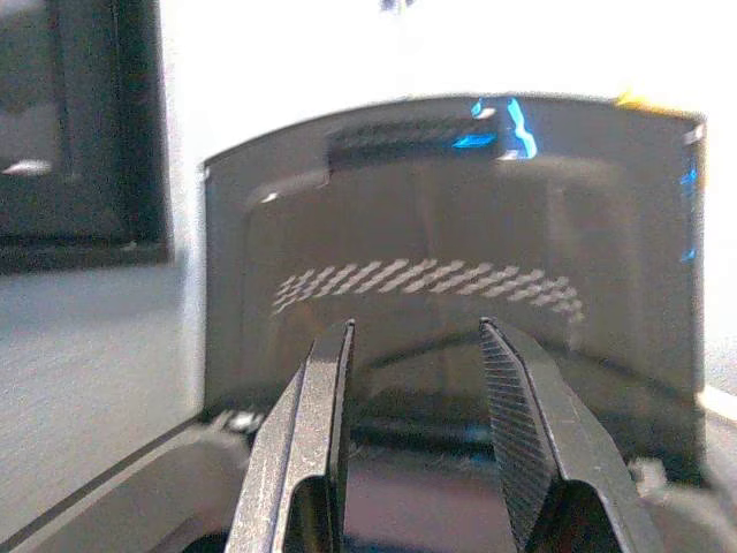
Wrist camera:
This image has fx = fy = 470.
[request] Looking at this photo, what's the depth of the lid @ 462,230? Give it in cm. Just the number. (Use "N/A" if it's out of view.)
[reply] 37.9
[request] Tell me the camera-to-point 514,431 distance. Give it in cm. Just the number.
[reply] 8.5
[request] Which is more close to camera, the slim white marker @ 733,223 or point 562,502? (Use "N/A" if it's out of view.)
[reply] N/A
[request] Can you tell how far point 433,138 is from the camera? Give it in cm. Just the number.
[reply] 37.5
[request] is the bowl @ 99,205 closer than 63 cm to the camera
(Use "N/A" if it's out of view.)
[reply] N/A
